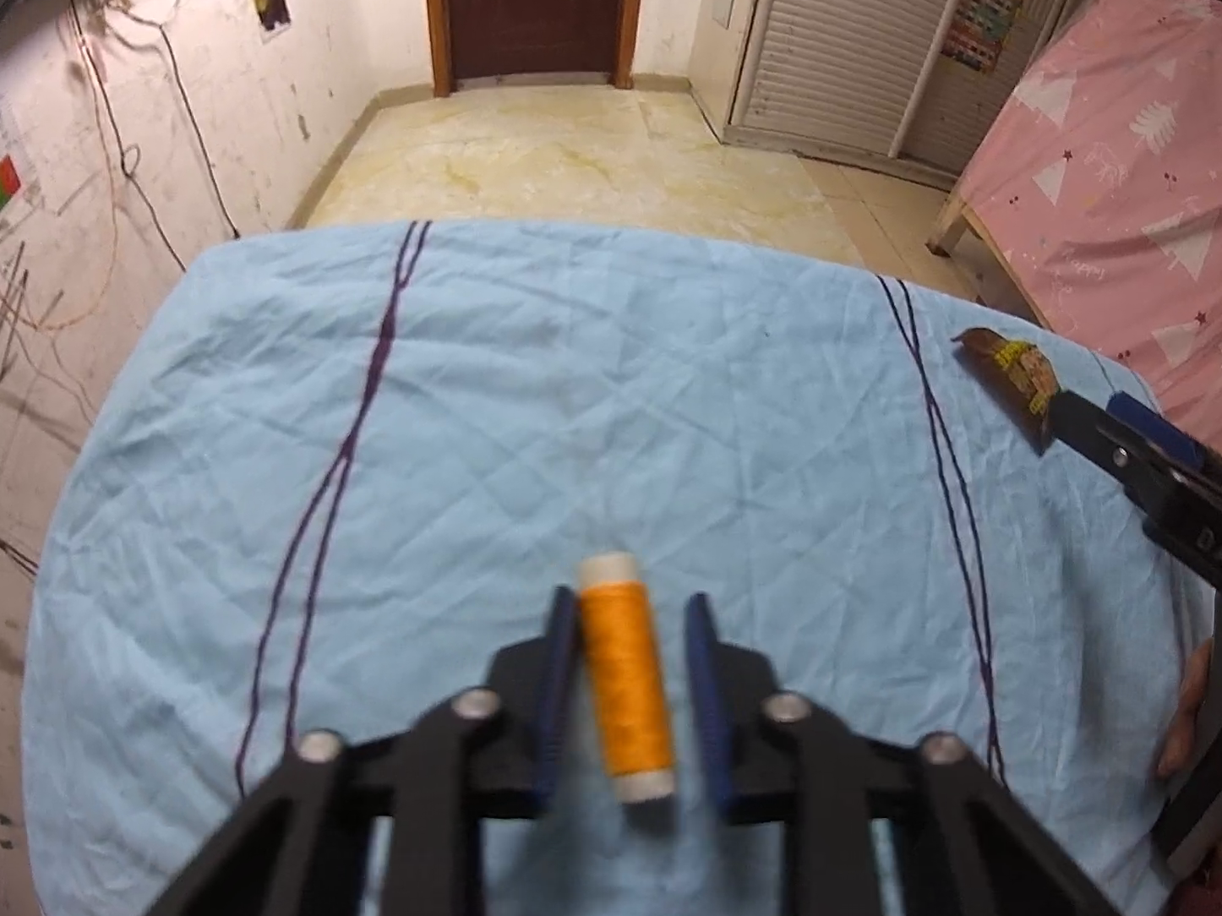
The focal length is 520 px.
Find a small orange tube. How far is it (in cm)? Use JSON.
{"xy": [629, 706], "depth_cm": 10.3}
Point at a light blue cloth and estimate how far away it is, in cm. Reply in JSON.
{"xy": [708, 409], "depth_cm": 16.0}
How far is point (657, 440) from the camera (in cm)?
15.3
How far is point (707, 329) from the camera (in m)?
0.17
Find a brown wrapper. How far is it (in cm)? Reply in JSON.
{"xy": [1013, 371], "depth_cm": 17.3}
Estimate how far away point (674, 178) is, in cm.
150.9
